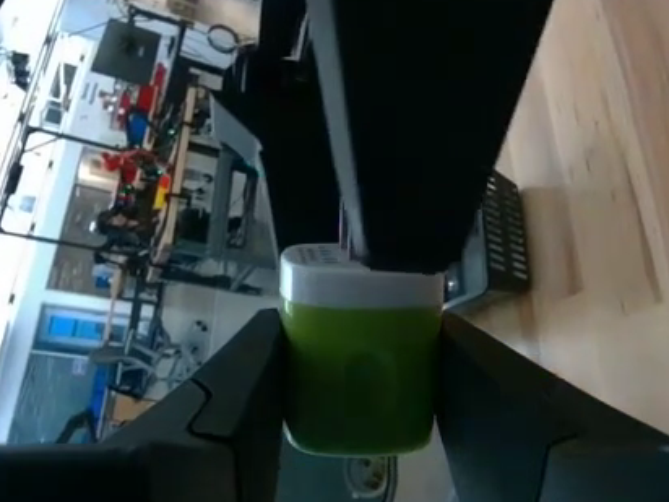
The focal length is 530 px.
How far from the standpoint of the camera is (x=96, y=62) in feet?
12.144

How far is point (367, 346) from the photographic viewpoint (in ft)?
0.286

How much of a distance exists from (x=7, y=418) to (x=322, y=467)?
157.46 inches

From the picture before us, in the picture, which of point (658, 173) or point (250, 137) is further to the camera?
point (658, 173)

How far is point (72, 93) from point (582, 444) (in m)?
4.410

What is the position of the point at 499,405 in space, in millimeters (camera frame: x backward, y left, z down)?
(-72, -22, 21)

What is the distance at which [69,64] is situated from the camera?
154.06 inches

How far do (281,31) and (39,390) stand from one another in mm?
4149

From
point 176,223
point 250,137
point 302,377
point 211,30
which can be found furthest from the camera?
point 211,30

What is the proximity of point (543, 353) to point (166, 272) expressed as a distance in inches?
130.25

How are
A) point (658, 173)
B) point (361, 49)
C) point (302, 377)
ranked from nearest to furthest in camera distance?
1. point (361, 49)
2. point (302, 377)
3. point (658, 173)

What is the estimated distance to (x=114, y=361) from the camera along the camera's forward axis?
11.977 ft

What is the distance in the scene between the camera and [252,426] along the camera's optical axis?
0.061 meters

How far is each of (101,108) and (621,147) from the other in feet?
13.638

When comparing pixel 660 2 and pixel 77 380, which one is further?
pixel 77 380

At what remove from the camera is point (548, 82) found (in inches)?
15.45

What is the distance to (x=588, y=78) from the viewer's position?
1.172 feet

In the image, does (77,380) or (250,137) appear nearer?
(250,137)

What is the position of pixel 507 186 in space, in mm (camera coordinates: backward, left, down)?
(-389, -127, -48)

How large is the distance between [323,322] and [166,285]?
384.6 centimetres

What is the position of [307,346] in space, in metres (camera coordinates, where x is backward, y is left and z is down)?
(-0.087, 0.004, 0.016)

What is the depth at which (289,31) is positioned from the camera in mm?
149

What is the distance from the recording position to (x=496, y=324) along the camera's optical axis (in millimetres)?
399
